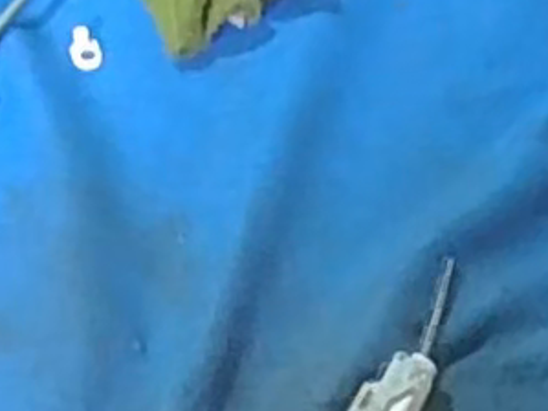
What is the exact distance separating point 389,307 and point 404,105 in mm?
84

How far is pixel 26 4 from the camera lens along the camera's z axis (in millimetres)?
454

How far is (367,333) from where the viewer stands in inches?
14.84

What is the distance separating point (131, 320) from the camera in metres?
0.388

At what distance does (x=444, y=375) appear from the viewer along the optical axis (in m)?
0.374

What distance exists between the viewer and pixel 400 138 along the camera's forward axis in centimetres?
42.1

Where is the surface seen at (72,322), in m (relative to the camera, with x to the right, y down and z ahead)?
(-0.064, 0.037, 0.385)

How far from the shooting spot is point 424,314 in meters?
0.380

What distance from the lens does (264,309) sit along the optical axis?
1.259 feet

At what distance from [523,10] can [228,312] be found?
17.2 cm

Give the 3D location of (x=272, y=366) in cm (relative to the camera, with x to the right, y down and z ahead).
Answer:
(-0.1, 5.0, 37.5)

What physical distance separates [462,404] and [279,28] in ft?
0.528

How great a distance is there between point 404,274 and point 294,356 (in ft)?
0.151

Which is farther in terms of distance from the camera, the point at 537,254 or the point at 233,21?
the point at 233,21

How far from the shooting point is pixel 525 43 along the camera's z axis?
44.7cm

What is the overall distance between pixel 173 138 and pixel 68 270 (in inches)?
2.59

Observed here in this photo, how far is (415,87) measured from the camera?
1.424 feet

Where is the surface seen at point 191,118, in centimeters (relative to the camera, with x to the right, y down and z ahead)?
(-3.0, -3.2, 43.6)

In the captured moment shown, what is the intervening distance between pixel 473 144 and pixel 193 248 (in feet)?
0.344
